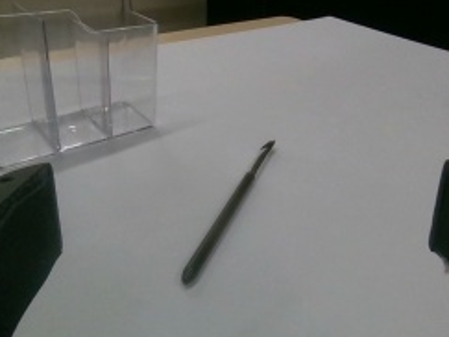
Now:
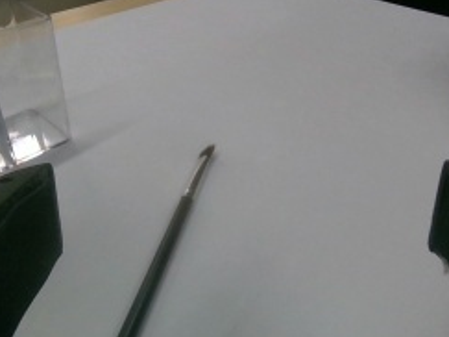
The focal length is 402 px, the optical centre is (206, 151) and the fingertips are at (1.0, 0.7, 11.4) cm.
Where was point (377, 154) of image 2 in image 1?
[420, 165]
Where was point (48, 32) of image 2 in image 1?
[153, 38]
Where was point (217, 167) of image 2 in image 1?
[275, 159]
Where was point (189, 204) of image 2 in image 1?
[251, 181]
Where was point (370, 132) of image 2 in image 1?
[415, 148]
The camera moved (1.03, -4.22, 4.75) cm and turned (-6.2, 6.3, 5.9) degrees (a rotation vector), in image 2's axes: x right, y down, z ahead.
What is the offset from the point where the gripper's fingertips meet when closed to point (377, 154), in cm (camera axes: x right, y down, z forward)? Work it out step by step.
In image 1: (420, 165)
Lens distortion: small
With the camera's turn undone = (420, 165) rotated by (6.2, -6.3, -5.9) degrees = (365, 103)
Disparity in y = 103 - 154 = -51 px
Pixels from centre = 103 - 151 = -48 px
Depth = (focal length * move down - pixels from centre * move ahead) / disparity = (402 * (-4.22) - (-48) * 4.75) / (-51) = (-1696.44 - (-228)) / (-51) = -1468.44 / (-51) = 28.8 cm
Right of the camera = (x - centre x) * depth / focal length = (377 - 206) * 28.8 / 402 = 12.3 cm
Down from the camera = (y - centre y) * depth / focal length = (154 - 151) * 28.8 / 402 = 0.2 cm
From the fingertips = (right, down, depth) - fingertips = (12.3, 0.2, 28.8) - (1.0, 0.7, 11.4) = (11.3, -0.5, 17.4) cm
Between the fingers? no
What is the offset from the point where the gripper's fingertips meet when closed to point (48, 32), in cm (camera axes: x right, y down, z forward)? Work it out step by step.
In image 1: (153, 38)
Lens distortion: small
With the camera's turn undone = (153, 38) rotated by (6.2, -6.3, -5.9) degrees = (90, -5)
Disparity in x = 90 - 48 = 42 px
Pixels from centre = 90 - 206 = -116 px
Depth = (focal length * move right - pixels from centre * move ahead) / disparity = (402 * 1.03 - (-116) * 4.75) / 42 = (414.06 - (-551)) / 42 = 965.06 / 42 = 23.0 cm
Right of the camera = (x - centre x) * depth / focal length = (48 - 206) * 23.0 / 402 = -9.0 cm
Down from the camera = (y - centre y) * depth / focal length = (32 - 151) * 23.0 / 402 = -6.8 cm
From the fingertips = (right, down, depth) - fingertips = (-9.0, -6.8, 23.0) - (1.0, 0.7, 11.4) = (-10.0, -7.5, 11.6) cm
Between the fingers? no
